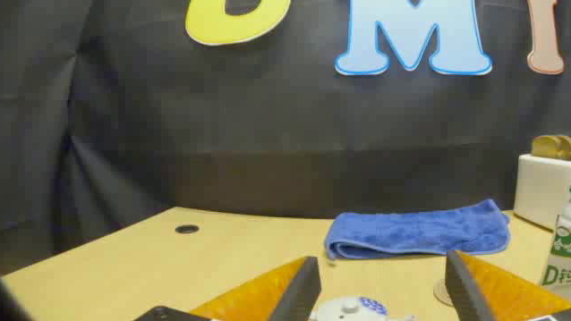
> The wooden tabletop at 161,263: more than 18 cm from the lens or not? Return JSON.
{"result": true}
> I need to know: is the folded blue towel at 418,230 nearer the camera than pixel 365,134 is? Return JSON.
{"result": true}
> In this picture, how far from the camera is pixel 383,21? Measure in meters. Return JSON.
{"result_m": 0.567}
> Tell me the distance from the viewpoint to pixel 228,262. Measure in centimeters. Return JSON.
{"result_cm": 46.9}
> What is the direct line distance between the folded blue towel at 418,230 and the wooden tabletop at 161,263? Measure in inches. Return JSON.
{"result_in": 18.5}
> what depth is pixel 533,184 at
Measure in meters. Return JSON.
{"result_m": 0.416}
